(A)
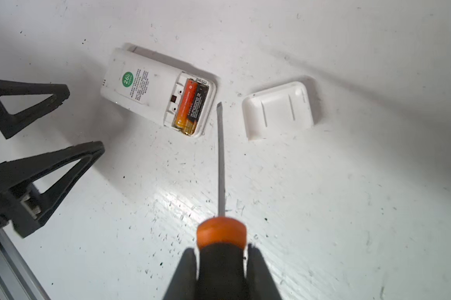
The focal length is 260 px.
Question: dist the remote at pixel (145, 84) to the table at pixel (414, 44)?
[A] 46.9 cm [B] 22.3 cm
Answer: [B]

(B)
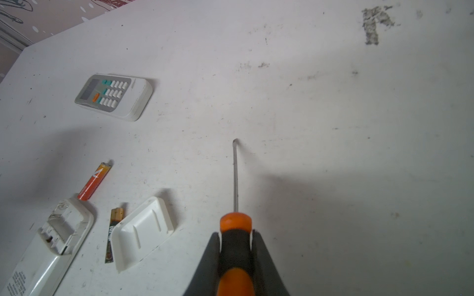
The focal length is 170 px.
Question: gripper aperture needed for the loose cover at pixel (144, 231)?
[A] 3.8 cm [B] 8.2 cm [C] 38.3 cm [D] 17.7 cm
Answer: [A]

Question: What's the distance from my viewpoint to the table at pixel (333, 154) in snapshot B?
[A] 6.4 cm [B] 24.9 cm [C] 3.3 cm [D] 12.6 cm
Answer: [D]

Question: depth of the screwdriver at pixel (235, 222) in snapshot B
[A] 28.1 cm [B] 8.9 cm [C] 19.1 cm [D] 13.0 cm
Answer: [B]

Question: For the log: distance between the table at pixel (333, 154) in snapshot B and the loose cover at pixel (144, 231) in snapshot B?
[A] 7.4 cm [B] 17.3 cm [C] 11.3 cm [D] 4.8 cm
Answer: [B]

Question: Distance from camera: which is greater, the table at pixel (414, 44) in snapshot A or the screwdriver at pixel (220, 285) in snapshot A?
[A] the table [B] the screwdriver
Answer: [A]

